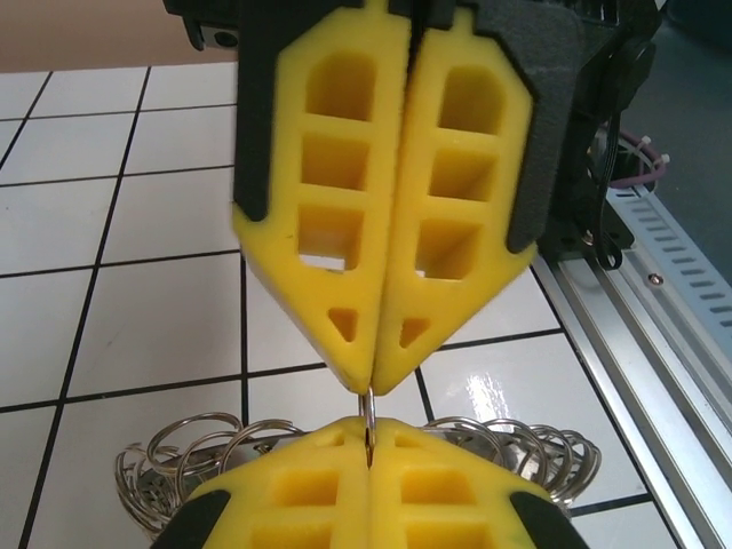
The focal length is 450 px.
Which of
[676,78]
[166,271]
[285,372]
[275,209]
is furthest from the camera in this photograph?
[676,78]

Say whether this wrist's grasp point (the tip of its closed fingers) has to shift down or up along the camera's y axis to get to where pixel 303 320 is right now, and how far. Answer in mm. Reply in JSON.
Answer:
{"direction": "up", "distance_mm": 27}

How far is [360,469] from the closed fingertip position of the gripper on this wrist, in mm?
24

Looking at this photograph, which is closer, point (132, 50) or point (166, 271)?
point (166, 271)

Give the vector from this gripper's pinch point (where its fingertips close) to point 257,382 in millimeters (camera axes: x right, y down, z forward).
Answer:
(-62, 26, 165)

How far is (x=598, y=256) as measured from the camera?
12.08 inches

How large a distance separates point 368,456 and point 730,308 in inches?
13.15

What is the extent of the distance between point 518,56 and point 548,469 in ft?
0.645

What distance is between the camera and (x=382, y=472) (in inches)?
2.71

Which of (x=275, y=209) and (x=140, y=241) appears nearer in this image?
(x=275, y=209)

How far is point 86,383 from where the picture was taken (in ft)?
0.835

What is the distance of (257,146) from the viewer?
0.071m

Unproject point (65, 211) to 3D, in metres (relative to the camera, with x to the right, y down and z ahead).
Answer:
(-0.229, -0.051, 0.344)

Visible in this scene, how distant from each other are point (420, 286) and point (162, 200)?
32.8cm

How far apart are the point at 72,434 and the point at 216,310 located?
101mm

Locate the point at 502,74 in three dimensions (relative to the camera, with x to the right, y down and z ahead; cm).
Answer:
(2.3, -3.3, 7.4)

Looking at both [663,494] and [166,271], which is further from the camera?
[166,271]

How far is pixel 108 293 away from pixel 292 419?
0.505 feet

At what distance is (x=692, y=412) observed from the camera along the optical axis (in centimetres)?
25.4

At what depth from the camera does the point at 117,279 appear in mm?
303

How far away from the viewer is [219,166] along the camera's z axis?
38.3cm

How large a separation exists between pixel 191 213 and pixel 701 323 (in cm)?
36.5

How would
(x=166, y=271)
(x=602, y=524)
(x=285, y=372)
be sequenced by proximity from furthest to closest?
1. (x=166, y=271)
2. (x=285, y=372)
3. (x=602, y=524)

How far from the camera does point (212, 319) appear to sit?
0.285 metres

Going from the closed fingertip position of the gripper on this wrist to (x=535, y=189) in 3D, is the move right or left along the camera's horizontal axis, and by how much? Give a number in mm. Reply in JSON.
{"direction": "right", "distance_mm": 29}

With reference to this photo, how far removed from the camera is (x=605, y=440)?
0.793ft

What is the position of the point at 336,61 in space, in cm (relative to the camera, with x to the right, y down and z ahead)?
(-0.4, -3.4, 7.1)
